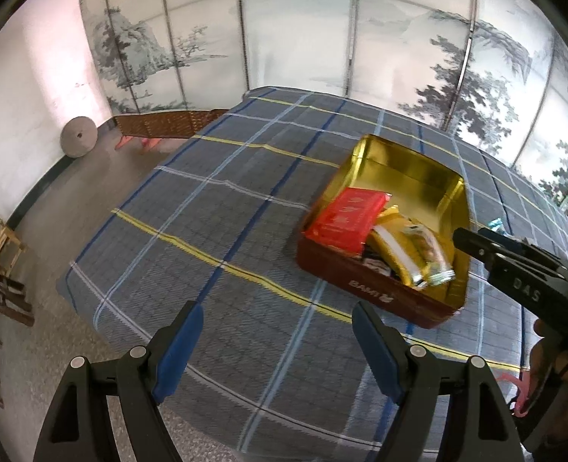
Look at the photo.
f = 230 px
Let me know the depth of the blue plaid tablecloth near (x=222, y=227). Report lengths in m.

0.273 metres from the camera.

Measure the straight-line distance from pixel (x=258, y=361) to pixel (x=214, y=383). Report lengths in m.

Around 0.045 metres.

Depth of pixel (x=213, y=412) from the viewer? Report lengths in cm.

Approximately 14.6 centimetres.

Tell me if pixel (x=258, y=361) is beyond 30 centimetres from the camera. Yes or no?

No

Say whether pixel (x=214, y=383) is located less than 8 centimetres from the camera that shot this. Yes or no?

No

